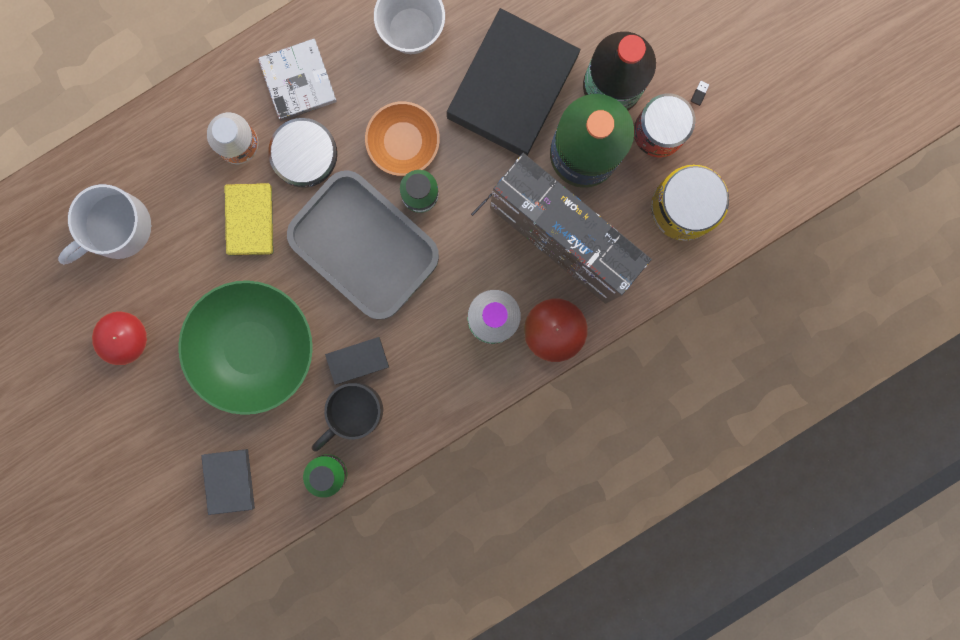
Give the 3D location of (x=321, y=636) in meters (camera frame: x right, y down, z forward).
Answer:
(-0.256, 0.511, 3.364)

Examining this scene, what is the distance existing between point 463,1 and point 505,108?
0.171m

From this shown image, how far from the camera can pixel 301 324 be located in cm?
259.3

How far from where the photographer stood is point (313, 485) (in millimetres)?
2518

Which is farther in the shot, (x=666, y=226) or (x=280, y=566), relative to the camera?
(x=280, y=566)

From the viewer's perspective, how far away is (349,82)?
8.663 ft

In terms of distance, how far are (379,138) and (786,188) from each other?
52.0cm

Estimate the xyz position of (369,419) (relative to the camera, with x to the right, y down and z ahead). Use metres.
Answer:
(-0.139, 0.125, 2.626)

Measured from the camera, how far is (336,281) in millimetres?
2601

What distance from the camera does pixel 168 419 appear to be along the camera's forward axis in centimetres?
262.8

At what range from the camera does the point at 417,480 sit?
3.372m

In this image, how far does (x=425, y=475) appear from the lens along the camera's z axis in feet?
11.064

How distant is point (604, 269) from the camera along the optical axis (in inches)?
92.81

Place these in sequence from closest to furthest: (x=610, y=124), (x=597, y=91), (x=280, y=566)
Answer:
1. (x=610, y=124)
2. (x=597, y=91)
3. (x=280, y=566)

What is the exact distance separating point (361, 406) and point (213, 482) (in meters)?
0.208

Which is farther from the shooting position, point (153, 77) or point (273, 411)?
point (153, 77)

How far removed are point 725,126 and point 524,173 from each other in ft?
1.292
